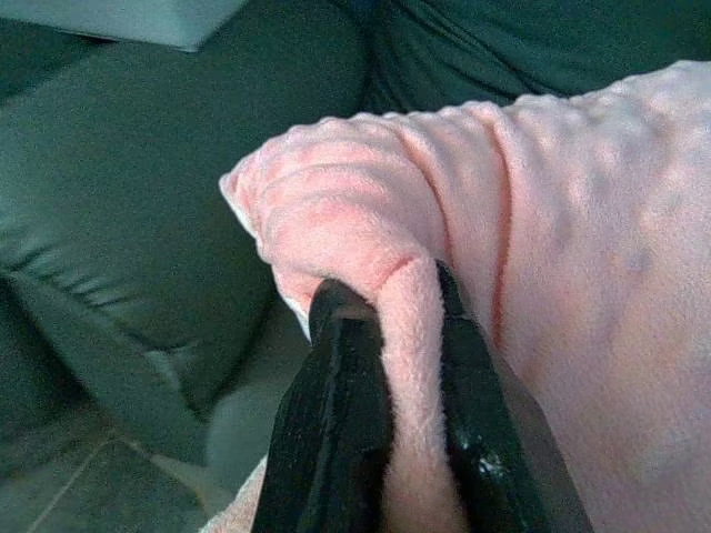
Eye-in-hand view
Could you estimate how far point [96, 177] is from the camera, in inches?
About 11.8 in
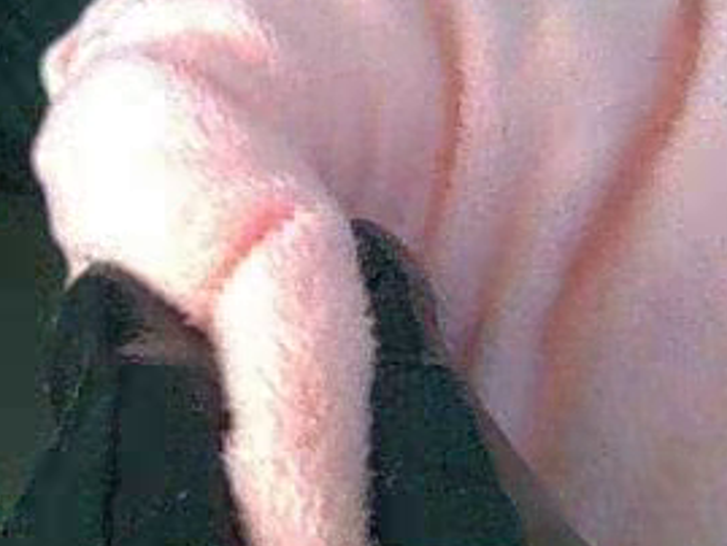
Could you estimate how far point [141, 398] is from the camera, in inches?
About 2.7 in
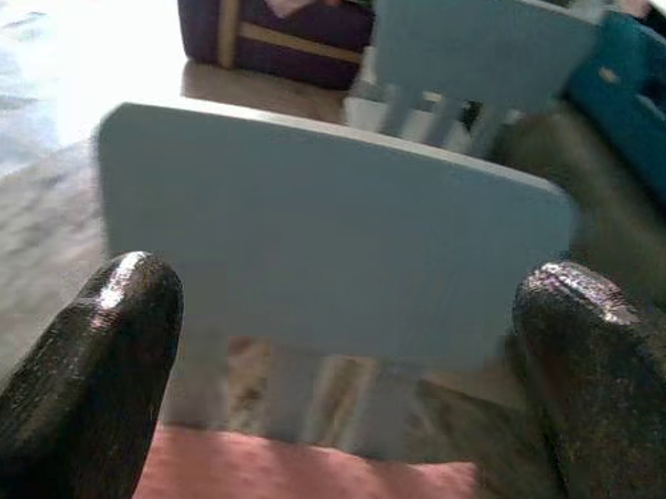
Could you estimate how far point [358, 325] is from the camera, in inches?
About 17.7 in
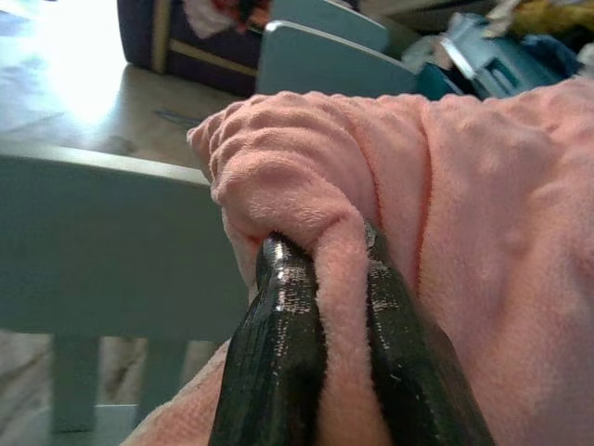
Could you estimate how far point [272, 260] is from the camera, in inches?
About 2.9 in
